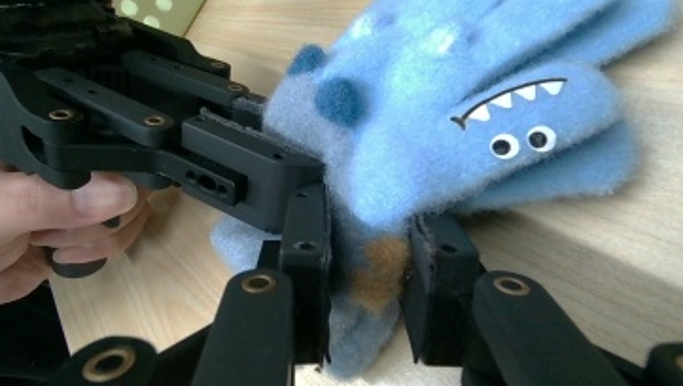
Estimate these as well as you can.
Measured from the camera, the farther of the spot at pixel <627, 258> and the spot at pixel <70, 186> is the spot at pixel <70, 186>.
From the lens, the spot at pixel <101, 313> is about 8.2 inches away.
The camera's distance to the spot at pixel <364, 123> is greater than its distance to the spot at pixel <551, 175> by 1.2 inches.
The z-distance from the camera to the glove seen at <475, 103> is 3.2 inches.
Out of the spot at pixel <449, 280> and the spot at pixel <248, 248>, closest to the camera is the spot at pixel <449, 280>.
